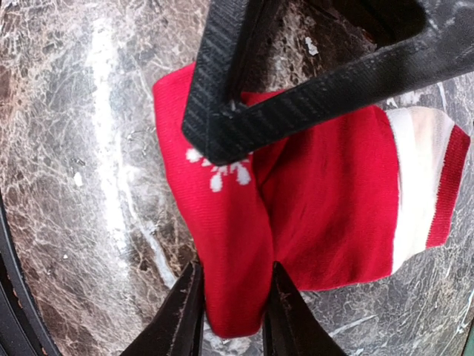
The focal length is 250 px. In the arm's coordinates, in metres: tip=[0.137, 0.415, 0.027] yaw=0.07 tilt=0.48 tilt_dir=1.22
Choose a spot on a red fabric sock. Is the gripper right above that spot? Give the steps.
Red fabric sock: at (312, 203)
Going straight down, the gripper lands at: (232, 269)
Gap right in the image ≈ 0.033 m
Gap up in the image ≈ 0.018 m
Image right, in the arm's axes = (cos(yaw), sin(yaw)) = (cos(0.07), sin(0.07)) = (0.998, 0.070)
Image up, in the arm's axes = (-sin(yaw), cos(yaw)) = (-0.070, 0.998)
Move = gap right × image right + gap up × image up = 0.033 × (0.998, 0.070) + 0.018 × (-0.070, 0.998) = (0.032, 0.020) m
Goal = tip + move = (0.137, 0.415) + (0.032, 0.020) = (0.169, 0.435) m
Length of the move = √(0.032² + 0.020²) = 0.038 m
Lined up (within 0.02 m)? 0.038 ≥ 0.02, so no
